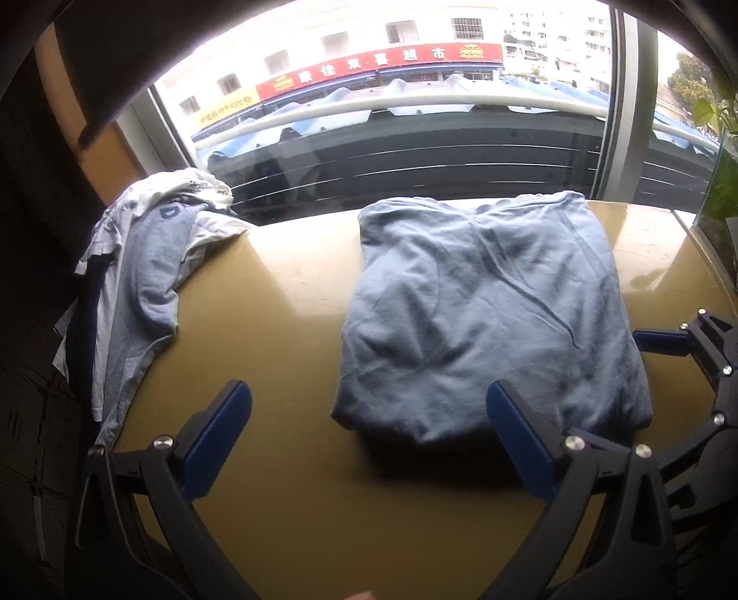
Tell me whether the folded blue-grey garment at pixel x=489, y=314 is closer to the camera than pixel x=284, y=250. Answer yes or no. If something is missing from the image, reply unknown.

yes

